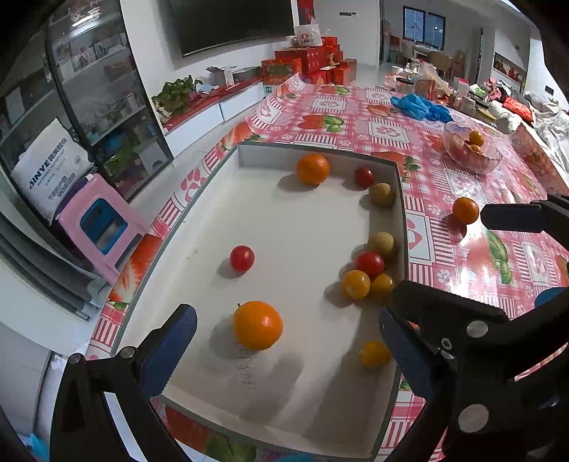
Q1. Tell me the distance from the viewpoint to the spot at pixel (256, 62). Measure in millimetres. Use a full sentence.
A1. The camera is separated from the spot at pixel (256, 62) by 1781 mm.

Q2. Depth comparison between the spot at pixel (157, 164) and the spot at pixel (325, 407): which is farther? Use a full sentence.
A2. Of the spot at pixel (157, 164) and the spot at pixel (325, 407), the more distant from the viewpoint is the spot at pixel (157, 164).

Q3. Which one is closer to the lens, the spot at pixel (171, 165) or the spot at pixel (188, 361), in this image? Use a full sentence.
A3. Of the spot at pixel (188, 361) and the spot at pixel (171, 165), the one nearer the lens is the spot at pixel (188, 361).

Q4. Which is closer to the camera if you compare the spot at pixel (340, 369) and the spot at pixel (278, 291)? Use a full sentence.
A4. Out of the spot at pixel (340, 369) and the spot at pixel (278, 291), closest to the camera is the spot at pixel (340, 369).

Q5. Report the point-to-point distance between the spot at pixel (325, 407) and the spot at pixel (171, 165). Measure in millimetres. Use a full sentence.
A5. Measured point to point, the spot at pixel (325, 407) and the spot at pixel (171, 165) are 1623 mm apart.

Q6. Estimate, in the real 3D scene, the distance from the spot at pixel (188, 361) to the spot at pixel (157, 164). Measure in millimetres. Use a full sentence.
A6. The spot at pixel (188, 361) and the spot at pixel (157, 164) sit about 1473 mm from each other.

